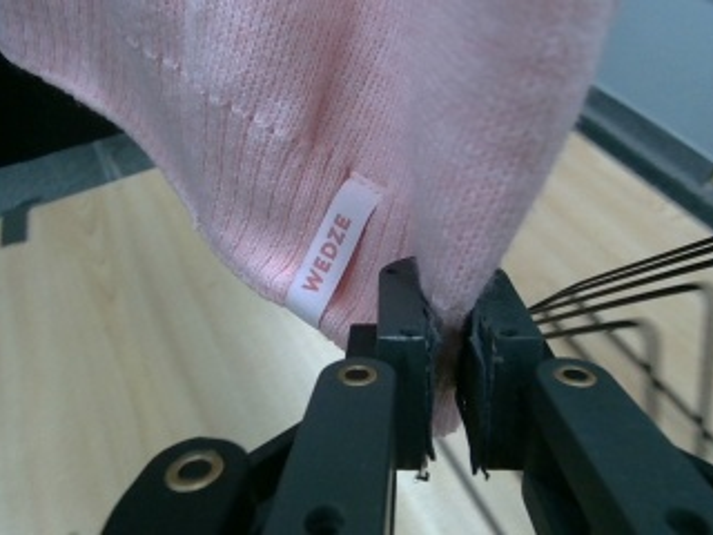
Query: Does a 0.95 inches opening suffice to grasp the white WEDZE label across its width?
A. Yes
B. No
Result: A
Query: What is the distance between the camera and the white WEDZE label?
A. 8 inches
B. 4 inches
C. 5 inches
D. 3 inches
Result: C
